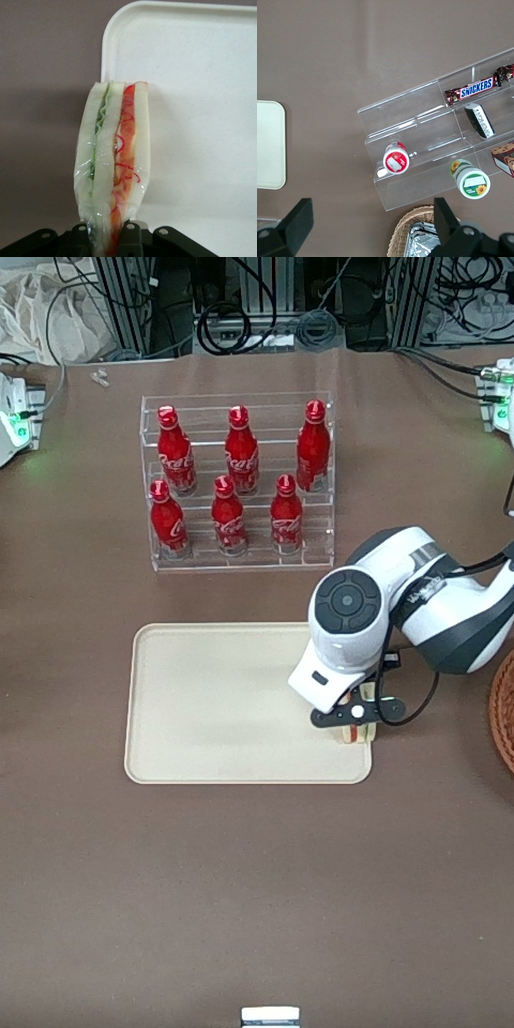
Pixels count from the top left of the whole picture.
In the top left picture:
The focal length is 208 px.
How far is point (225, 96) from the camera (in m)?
0.186
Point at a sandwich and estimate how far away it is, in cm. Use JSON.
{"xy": [113, 161], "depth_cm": 13.7}
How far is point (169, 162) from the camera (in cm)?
20.6
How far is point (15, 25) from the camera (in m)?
0.194
